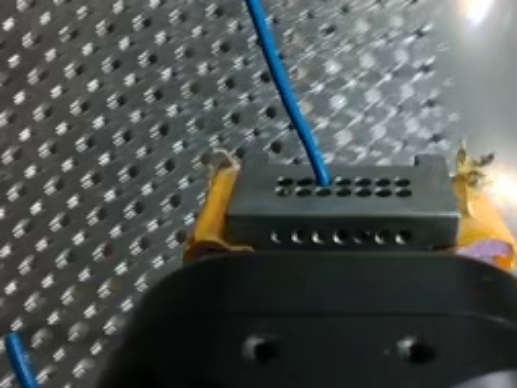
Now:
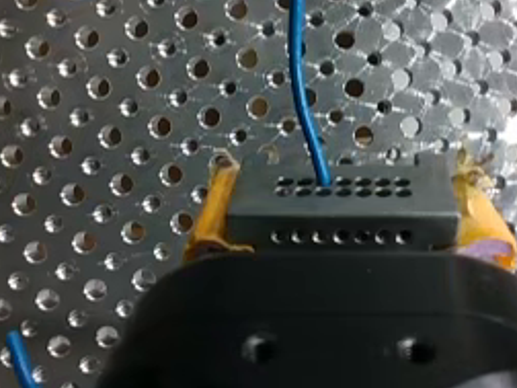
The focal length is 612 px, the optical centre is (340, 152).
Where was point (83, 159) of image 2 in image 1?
[65, 158]
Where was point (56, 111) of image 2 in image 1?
[49, 122]
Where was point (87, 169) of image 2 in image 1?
[69, 165]
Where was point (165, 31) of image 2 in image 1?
[131, 68]
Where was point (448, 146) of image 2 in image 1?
hidden
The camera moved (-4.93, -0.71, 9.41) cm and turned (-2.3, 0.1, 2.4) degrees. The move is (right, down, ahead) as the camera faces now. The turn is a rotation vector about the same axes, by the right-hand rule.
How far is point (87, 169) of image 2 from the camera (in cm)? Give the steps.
Same point in image 1: (69, 165)
Lens distortion: small
Without the rotation = (69, 165) rotated by (2.3, -0.1, -2.4) degrees = (68, 152)
Parallax in x = 68 − 87 = -19 px
Pixels from centre = 68 − 340 = -272 px
Depth = (focal length × move right − pixels from centre × move ahead) / parallax = (612 × (-4.93) − (-272) × 9.41) / (-19) = (-3017.16 − (-2559.52)) / (-19) = -457.64 / (-19) = 24.1 cm
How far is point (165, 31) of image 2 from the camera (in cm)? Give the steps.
Same point in image 1: (131, 68)
Lens distortion: small
Without the rotation = (131, 68) rotated by (2.3, -0.1, -2.4) degrees = (125, 52)
Parallax in x = 125 − 165 = -40 px
Pixels from centre = 125 − 340 = -215 px
Depth = (focal length × move right − pixels from centre × move ahead) / parallax = (612 × (-4.93) − (-215) × 9.41) / (-40) = (-3017.16 − (-2023.15)) / (-40) = -994.01 / (-40) = 24.9 cm
